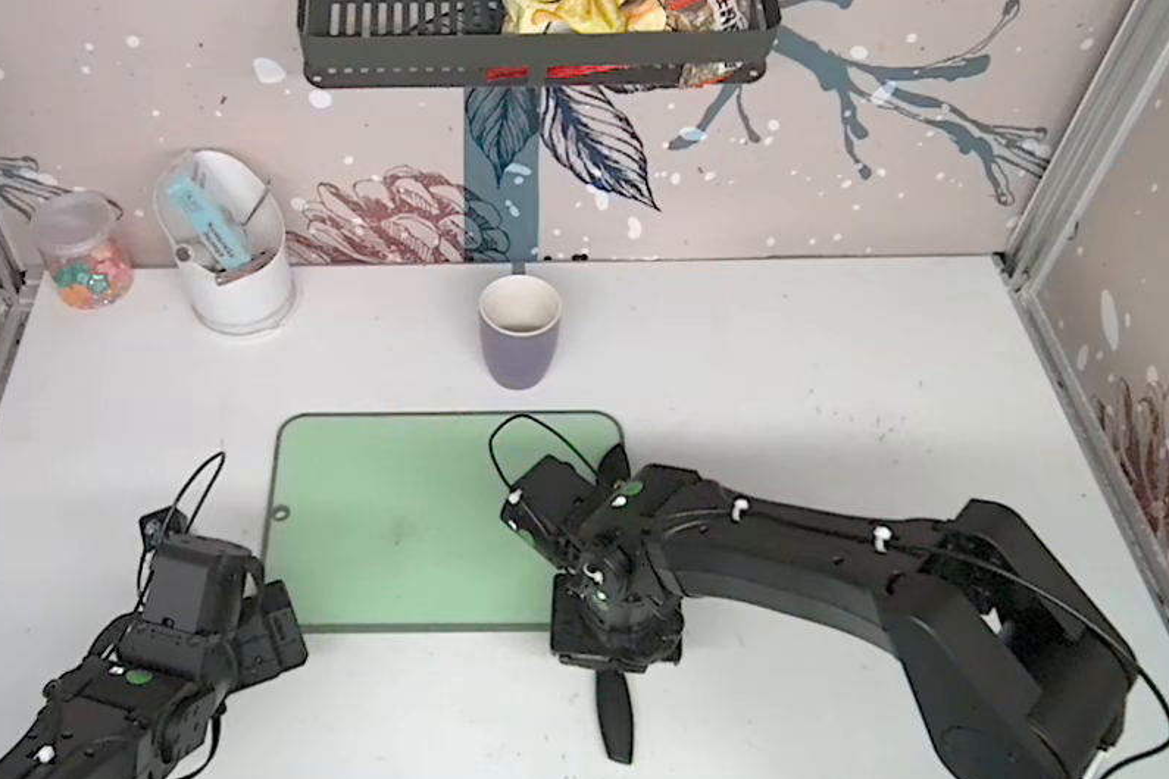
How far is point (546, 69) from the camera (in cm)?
88.9
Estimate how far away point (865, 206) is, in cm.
124.0
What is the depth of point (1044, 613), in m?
0.520
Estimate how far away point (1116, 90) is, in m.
1.065
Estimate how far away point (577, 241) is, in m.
1.255
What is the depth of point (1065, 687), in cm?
51.1
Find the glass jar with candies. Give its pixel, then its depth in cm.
(86, 243), 114.8 cm
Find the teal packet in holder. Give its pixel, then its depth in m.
(221, 235), 1.061 m
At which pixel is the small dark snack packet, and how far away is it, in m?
(734, 2), 0.876 m
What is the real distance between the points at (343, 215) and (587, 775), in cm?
66.1
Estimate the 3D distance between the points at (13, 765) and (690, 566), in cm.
39.0
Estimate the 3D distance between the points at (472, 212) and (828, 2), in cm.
43.3
